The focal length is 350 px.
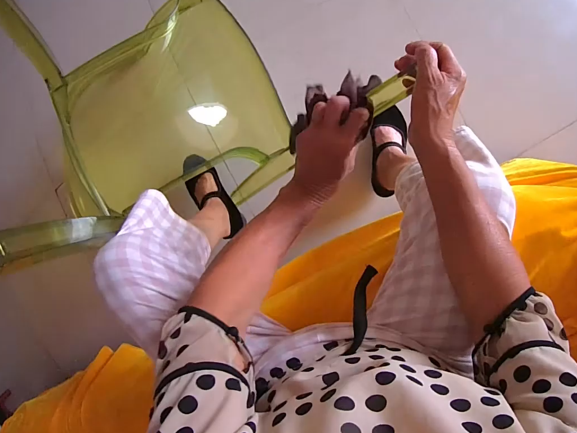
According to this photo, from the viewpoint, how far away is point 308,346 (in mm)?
392

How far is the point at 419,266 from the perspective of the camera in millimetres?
394

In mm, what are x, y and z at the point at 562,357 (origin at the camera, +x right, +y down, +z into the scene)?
(227, 128, 208)

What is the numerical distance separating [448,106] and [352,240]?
422 mm

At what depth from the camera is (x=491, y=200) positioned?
13.05 inches

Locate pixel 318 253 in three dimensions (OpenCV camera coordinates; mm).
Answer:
(61, 78, 714)

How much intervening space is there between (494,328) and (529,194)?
0.795ft

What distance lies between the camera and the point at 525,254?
371 millimetres

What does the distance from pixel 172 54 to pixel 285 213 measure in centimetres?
68.0

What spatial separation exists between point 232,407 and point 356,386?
0.316 ft

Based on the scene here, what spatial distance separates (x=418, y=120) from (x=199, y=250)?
1.317ft

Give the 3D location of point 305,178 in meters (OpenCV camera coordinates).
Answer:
(0.021, -0.048, 0.439)

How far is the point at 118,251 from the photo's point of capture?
16.32 inches

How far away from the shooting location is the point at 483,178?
346 mm

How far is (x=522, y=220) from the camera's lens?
15.37 inches

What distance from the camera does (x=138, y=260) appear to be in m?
0.416

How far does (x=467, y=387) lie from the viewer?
0.230m
